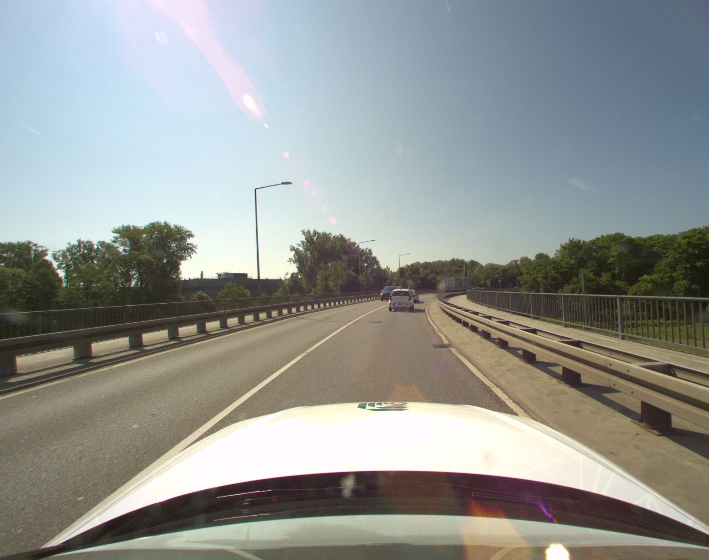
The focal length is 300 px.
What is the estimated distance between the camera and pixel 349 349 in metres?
7.55

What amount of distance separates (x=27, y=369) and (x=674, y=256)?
10872 cm

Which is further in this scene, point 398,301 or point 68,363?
point 398,301

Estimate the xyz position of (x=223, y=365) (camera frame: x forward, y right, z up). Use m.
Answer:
(6.26, -2.59, -1.69)

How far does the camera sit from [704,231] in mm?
70532

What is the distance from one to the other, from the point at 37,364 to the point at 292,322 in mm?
8460

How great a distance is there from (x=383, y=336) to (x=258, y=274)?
1415 cm

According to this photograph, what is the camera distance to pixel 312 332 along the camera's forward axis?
427 inches

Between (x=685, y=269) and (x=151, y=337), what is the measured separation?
106043 millimetres

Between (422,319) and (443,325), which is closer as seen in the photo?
(443,325)

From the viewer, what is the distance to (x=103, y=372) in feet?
20.0

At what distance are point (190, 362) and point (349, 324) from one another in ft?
23.6

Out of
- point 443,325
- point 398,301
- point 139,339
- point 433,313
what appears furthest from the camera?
point 398,301

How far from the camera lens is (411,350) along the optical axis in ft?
23.4

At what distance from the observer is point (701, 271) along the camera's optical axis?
230 feet

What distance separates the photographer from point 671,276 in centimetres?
7176

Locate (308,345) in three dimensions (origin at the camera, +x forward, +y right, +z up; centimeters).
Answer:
(811, -118, -172)

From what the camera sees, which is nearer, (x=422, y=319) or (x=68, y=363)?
(x=68, y=363)

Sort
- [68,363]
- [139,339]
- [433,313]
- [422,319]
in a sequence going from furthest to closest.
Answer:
[433,313] → [422,319] → [139,339] → [68,363]

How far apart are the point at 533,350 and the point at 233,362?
5785 mm

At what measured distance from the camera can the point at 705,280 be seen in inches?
2687

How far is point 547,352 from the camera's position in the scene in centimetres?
397

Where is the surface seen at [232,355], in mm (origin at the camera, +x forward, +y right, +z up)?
(7286, -2818, -1753)
